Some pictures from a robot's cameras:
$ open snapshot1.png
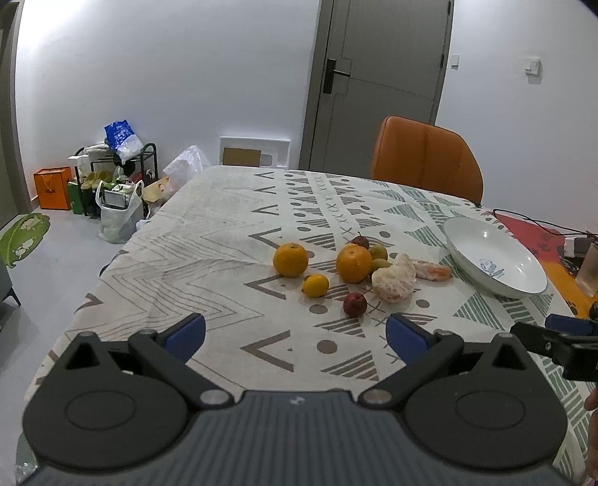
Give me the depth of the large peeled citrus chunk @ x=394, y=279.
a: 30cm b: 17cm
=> a
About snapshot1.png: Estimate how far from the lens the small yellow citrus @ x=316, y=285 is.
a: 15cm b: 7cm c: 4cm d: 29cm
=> d
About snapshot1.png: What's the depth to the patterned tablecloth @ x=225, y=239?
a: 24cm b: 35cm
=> b
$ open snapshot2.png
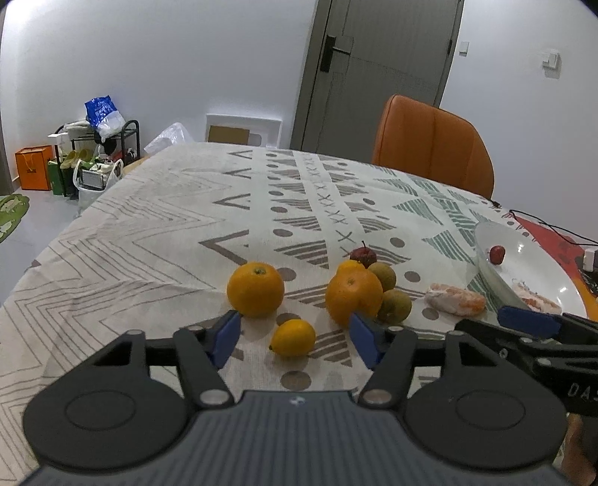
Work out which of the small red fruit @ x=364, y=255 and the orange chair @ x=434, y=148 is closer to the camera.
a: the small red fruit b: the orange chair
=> a
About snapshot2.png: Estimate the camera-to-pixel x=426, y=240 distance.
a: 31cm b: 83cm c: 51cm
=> a
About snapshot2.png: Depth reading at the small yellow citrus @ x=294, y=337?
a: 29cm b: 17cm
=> b
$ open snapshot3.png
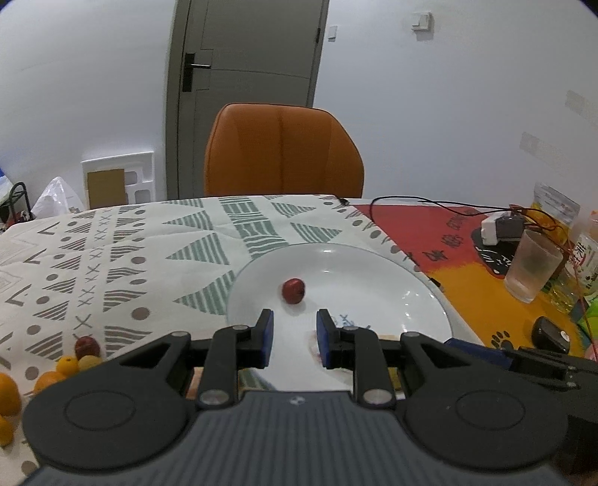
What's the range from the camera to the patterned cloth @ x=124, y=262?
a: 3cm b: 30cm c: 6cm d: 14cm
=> b
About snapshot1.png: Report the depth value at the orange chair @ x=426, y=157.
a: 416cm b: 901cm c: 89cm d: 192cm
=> c
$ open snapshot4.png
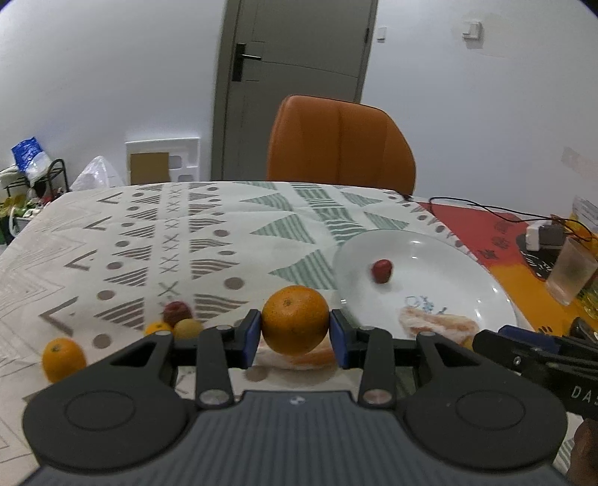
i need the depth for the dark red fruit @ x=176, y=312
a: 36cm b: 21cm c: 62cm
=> b
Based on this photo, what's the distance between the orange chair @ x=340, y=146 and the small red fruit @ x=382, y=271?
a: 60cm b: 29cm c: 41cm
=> a
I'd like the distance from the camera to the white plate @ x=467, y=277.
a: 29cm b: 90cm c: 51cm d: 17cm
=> a
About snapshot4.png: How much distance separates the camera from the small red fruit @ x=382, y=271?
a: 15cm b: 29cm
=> b
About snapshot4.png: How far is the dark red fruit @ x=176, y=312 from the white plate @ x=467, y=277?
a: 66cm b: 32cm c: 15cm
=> b
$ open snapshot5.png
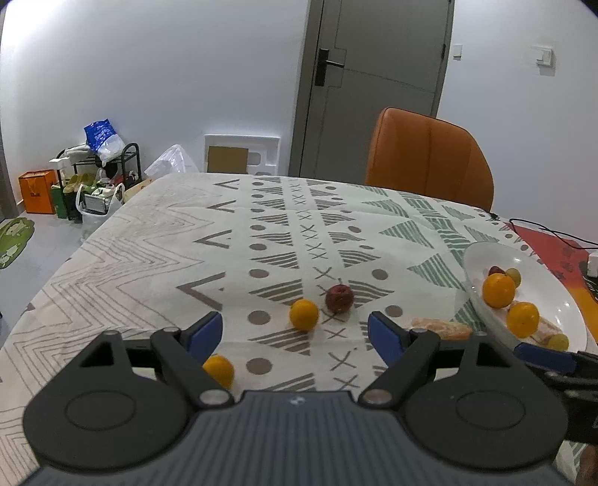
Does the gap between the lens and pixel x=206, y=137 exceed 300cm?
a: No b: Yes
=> a
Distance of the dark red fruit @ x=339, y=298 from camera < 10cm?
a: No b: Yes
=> a
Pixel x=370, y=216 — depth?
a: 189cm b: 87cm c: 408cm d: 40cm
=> d
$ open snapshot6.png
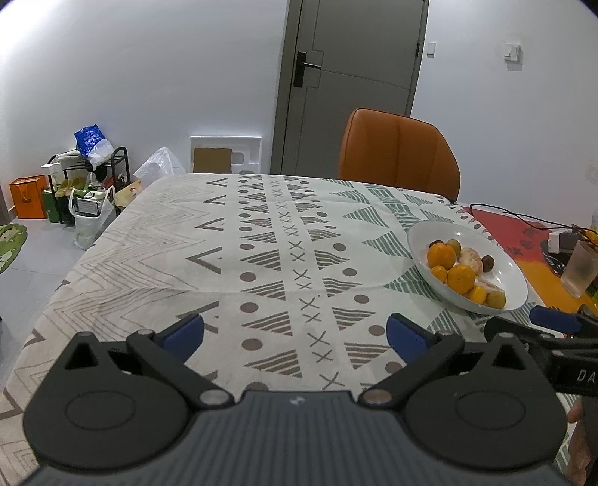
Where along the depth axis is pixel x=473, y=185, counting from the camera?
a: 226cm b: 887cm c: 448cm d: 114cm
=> d
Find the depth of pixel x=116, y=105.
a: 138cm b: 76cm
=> a
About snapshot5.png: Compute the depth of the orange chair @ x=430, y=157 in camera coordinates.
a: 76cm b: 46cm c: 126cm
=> a
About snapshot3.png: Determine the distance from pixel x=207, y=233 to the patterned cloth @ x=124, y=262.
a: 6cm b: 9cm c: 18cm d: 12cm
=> d
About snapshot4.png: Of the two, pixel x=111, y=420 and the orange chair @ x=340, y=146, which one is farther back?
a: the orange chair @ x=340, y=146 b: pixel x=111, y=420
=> a
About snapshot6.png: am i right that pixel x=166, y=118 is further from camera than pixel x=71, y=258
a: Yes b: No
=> a
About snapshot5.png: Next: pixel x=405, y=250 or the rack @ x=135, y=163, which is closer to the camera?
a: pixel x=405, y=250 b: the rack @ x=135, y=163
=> a
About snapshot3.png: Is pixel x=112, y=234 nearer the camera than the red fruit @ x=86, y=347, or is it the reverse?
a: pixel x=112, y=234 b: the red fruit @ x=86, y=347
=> b
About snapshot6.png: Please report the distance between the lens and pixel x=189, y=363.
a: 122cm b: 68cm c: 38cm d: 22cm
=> d
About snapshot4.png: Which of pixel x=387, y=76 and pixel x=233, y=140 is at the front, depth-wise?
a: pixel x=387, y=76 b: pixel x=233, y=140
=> a
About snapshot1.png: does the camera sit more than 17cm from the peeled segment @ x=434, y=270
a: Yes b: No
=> a
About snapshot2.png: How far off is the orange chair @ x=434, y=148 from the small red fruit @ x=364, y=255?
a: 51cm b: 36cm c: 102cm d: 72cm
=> d
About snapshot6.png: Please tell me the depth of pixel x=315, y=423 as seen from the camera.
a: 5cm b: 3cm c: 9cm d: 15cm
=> a
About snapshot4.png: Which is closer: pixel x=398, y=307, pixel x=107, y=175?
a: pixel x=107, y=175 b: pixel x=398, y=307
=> b
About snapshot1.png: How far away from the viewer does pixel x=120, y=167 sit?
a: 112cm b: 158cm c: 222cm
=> b
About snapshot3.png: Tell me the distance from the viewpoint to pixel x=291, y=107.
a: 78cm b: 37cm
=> a
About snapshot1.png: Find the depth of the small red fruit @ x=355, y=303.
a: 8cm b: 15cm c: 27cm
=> c
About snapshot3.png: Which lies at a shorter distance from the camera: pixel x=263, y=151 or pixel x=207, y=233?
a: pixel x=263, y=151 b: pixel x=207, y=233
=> b
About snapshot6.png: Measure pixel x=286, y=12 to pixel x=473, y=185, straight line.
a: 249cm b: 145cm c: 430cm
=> b
